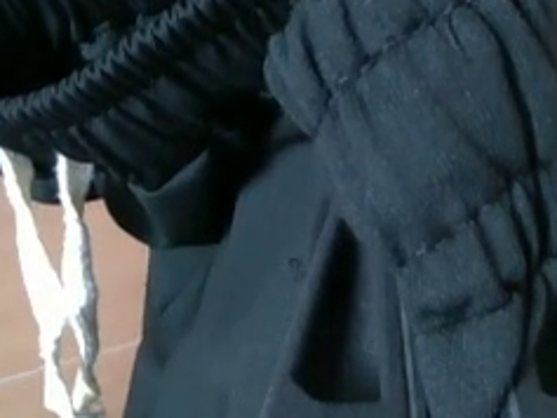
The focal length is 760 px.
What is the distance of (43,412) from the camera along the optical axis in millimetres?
1289

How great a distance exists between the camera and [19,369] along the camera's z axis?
1.331m

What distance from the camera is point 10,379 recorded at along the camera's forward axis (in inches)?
51.85

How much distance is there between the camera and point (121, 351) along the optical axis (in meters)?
1.338

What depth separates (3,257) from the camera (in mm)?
1450

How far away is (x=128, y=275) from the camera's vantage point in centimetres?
144.5
